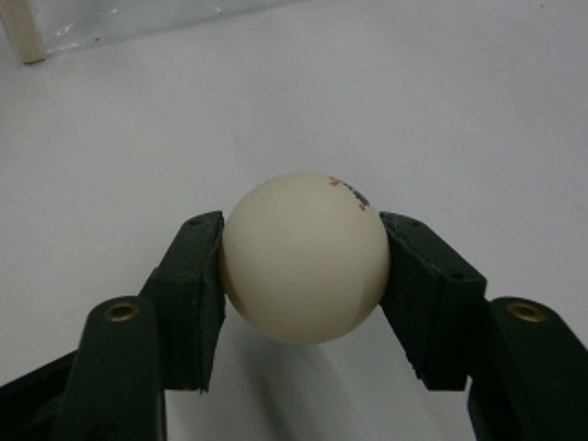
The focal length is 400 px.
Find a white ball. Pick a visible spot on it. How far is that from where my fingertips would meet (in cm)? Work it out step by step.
Where the fingertips would meet: pixel (298, 250), depth ~ 11.2 cm
White ball: pixel (304, 258), depth ~ 6.8 cm
Forward = object depth - fingertip depth = 6.8 - 11.2 = -4.4 cm
Right of the fingertips ~ -0.3 cm
Down from the fingertips ~ -0.2 cm
Distance = sqrt(forward**2 + right**2 + down**2) = sqrt((-4.4)**2 + (-0.3)**2 + (-0.2)**2) = 4.4 cm
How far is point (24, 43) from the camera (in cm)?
17.1
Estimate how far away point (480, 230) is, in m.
0.156
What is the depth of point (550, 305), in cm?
14.2
